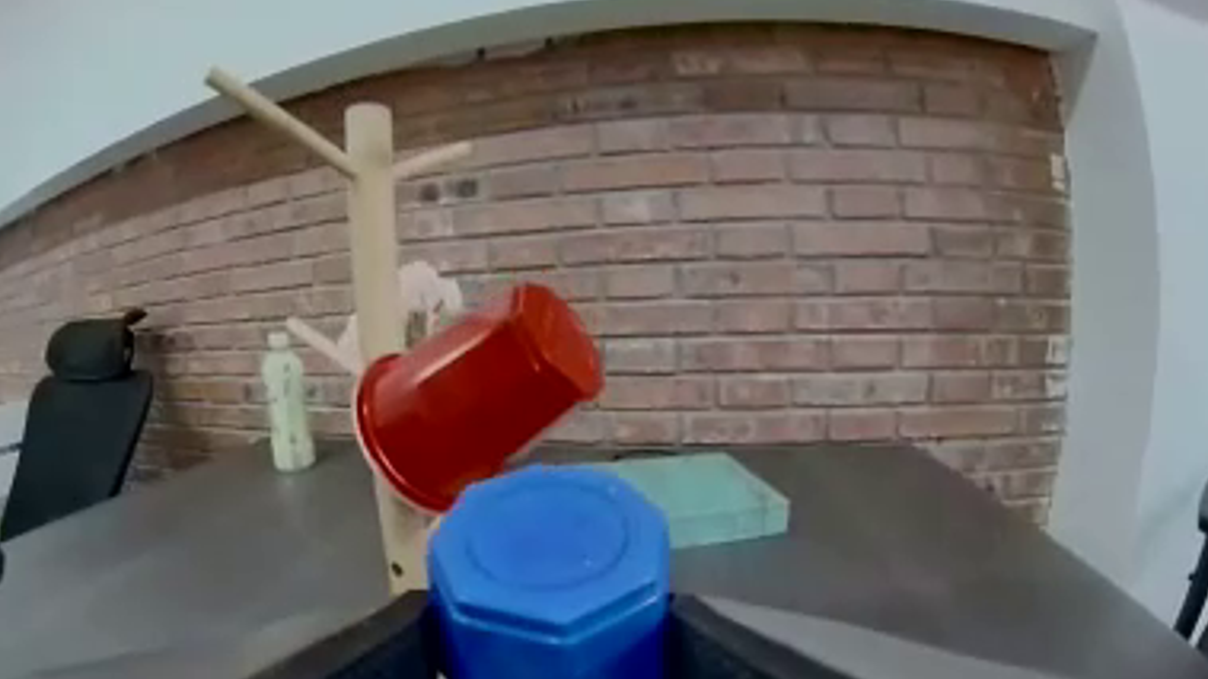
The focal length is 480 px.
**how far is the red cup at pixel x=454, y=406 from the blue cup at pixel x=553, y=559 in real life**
7.6 centimeters.

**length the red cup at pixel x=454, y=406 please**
9.0 centimeters.

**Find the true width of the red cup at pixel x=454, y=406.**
5.0 centimeters.

